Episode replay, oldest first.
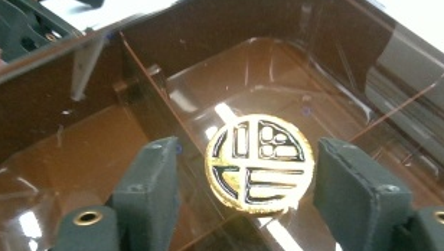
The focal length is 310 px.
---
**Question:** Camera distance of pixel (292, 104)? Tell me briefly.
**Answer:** I'd say 21.3 cm.

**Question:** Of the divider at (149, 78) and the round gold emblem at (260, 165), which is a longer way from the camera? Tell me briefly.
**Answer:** My answer is the divider.

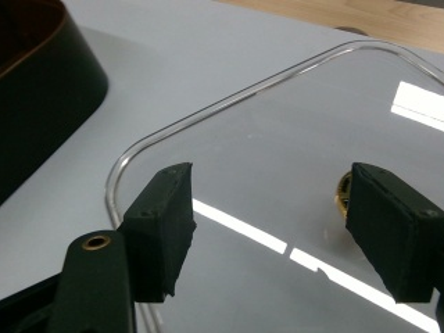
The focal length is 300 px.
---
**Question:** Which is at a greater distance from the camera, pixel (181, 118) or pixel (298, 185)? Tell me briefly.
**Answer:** Pixel (181, 118) is further away.

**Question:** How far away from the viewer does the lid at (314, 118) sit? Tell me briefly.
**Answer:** Approximately 20.9 cm.

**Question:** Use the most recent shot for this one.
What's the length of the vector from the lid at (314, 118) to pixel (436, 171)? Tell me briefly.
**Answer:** That's roughly 8.3 cm.

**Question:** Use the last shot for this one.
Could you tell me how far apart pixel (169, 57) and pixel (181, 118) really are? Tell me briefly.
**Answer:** Best guess: 7.8 cm.

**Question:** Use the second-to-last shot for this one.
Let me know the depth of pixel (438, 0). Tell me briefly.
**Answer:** It's 28.8 cm away.

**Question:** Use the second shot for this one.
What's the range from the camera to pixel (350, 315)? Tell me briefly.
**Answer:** That's 14.0 cm.

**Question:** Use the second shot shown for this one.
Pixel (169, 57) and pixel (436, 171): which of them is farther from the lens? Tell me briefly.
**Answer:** The farther one is pixel (169, 57).

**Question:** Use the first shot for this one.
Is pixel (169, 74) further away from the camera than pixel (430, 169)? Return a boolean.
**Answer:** true

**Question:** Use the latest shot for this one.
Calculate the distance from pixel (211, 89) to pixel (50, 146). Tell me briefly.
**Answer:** About 12.7 cm apart.

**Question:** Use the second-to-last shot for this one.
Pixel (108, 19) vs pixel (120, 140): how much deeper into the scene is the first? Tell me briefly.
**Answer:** Pixel (108, 19) is 8.4 cm farther back.

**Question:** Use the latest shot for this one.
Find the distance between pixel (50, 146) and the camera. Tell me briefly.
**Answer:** That's 23.1 cm.

